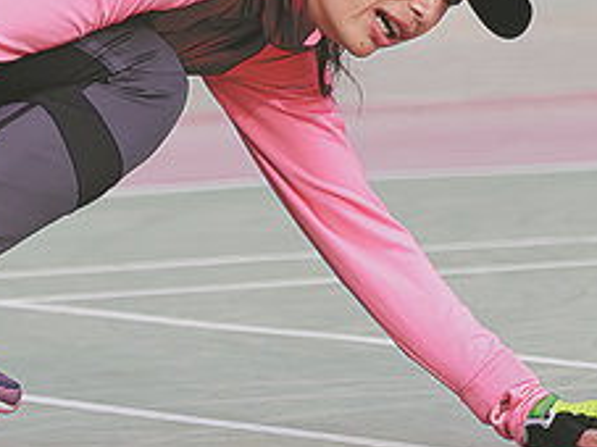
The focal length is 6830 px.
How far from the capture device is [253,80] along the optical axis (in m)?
12.8

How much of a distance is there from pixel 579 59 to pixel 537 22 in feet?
11.5

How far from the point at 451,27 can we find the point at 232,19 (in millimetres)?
25512

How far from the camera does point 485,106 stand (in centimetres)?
3037

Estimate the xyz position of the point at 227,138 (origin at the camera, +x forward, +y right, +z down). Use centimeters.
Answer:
(2720, -28, -34)

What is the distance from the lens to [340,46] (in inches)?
487

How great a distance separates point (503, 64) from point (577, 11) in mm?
4333

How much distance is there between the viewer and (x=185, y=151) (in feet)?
86.2

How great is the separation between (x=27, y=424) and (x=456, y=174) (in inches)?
410

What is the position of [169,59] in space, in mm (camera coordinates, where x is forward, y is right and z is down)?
(11866, -224, -286)

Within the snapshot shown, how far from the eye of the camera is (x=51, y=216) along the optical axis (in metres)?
11.7

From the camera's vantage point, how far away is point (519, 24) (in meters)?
12.1

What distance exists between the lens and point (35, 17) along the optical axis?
11.4 m

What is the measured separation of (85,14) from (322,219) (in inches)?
65.0

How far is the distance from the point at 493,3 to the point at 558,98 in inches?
743

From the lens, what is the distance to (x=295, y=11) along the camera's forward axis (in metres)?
12.0

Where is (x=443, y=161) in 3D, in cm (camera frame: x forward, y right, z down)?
(2563, 54, -23)

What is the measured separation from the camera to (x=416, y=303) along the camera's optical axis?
42.6 feet
